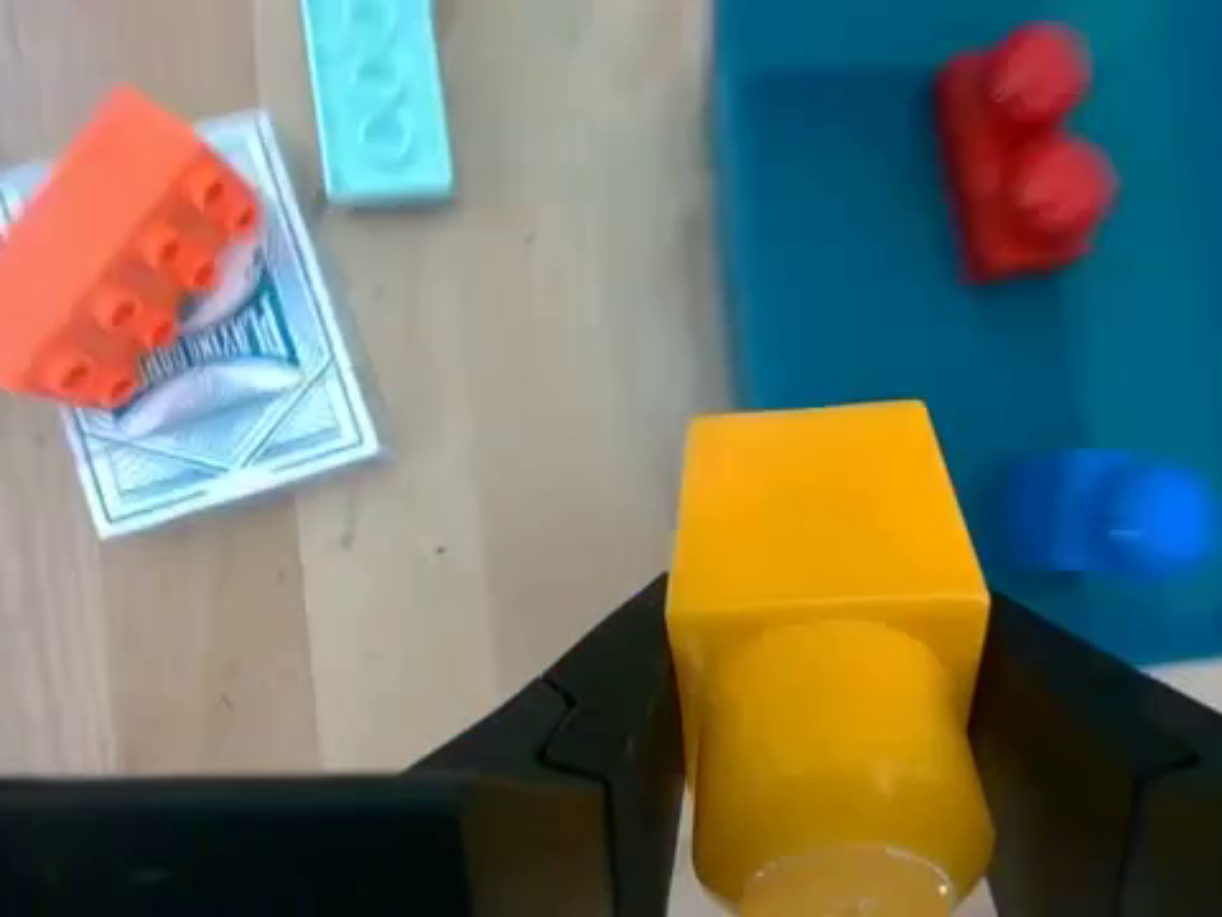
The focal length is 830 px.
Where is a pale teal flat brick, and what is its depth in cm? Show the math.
Position in the image: (380, 103)
Opposite edges: (315, 109), (443, 93)
Size in pixels = sqrt((443 - 315)**2 + (109 - 93)**2) = 129 px
Actual size ~ 3.3 cm
Distance = focal length * actual size / size in pixels = 830 * 3.3 / 129 = 21.2 cm
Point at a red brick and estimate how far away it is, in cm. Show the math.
Position in the image: (1027, 177)
Opposite edges: (943, 169), (1079, 138)
Size in pixels = sqrt((1079 - 943)**2 + (169 - 138)**2) = 139 px
Actual size ~ 3.9 cm
Distance = focal length * actual size / size in pixels = 830 * 3.9 / 139 = 23.3 cm
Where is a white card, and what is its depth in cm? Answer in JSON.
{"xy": [212, 419], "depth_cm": 19.6}
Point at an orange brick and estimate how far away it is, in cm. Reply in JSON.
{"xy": [98, 243], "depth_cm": 16.6}
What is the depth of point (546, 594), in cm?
22.3
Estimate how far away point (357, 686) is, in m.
0.214
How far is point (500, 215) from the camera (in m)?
0.229
